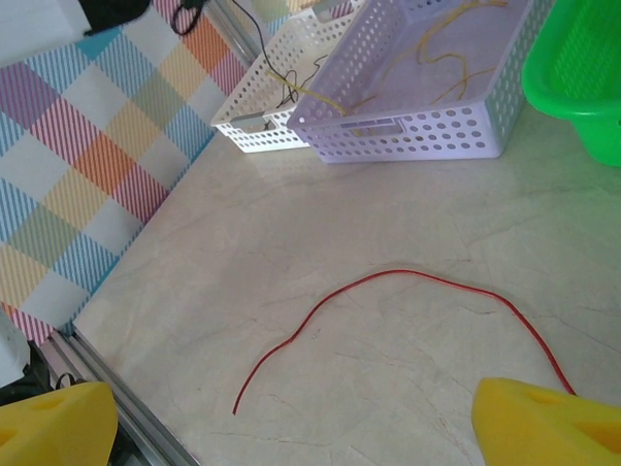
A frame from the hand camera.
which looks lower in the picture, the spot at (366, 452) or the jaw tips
The spot at (366, 452)
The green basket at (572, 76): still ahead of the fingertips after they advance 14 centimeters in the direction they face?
Yes
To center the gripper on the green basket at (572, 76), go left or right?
Right
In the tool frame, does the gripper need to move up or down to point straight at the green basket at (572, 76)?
Up
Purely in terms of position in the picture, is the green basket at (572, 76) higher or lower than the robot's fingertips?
Higher
